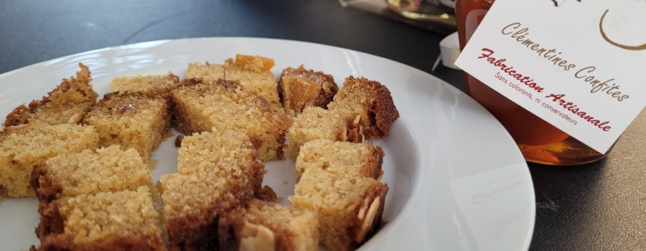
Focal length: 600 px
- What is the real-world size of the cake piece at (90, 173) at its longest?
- It's about 3.9 cm long.
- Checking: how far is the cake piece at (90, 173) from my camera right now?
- That's 19.6 cm.
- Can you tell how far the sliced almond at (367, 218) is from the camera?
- The camera is 17.9 cm from the sliced almond at (367, 218).
